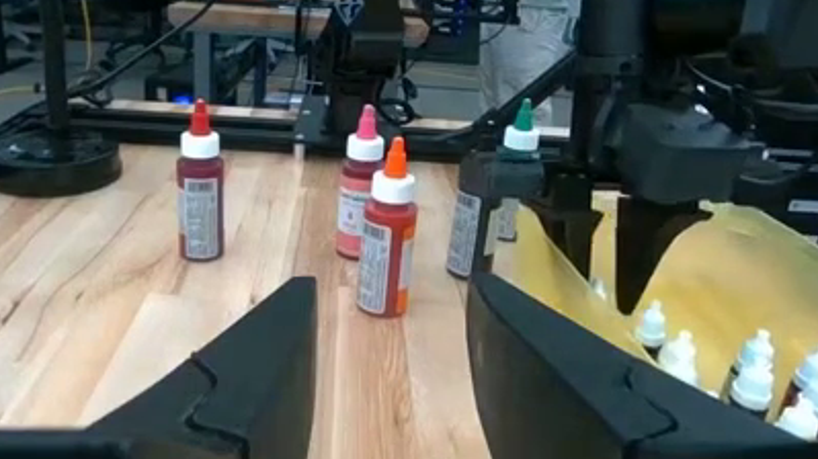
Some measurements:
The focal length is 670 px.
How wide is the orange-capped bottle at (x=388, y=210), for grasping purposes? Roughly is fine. I'd put it at 3 cm.
